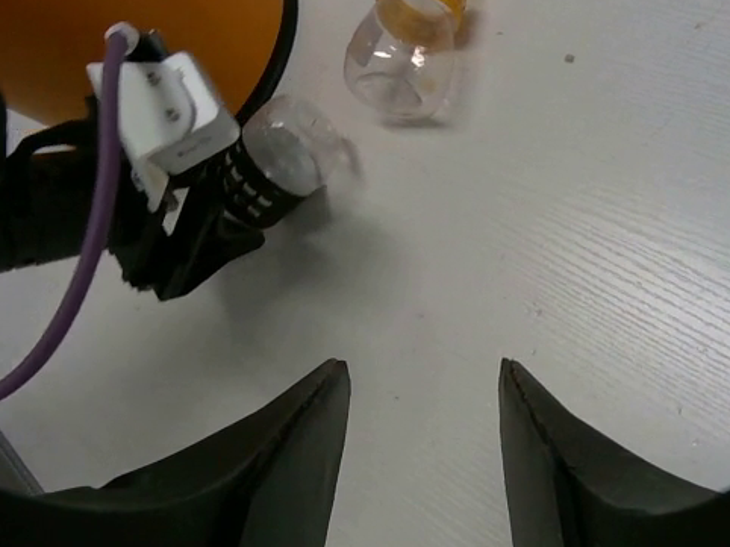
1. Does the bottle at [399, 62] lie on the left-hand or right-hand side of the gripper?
Left, that's it.
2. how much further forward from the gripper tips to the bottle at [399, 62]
11 in.
